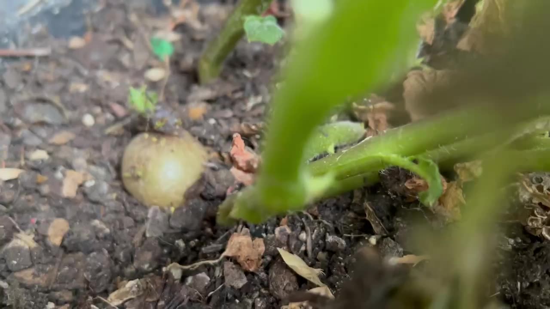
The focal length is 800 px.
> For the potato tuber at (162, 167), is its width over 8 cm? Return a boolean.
False
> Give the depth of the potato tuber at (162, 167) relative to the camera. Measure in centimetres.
41.1
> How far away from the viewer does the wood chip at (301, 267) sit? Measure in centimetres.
36.3
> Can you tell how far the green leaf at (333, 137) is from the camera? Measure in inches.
15.3
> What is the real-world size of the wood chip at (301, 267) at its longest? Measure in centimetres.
2.8
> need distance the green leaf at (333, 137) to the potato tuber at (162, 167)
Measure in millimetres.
90
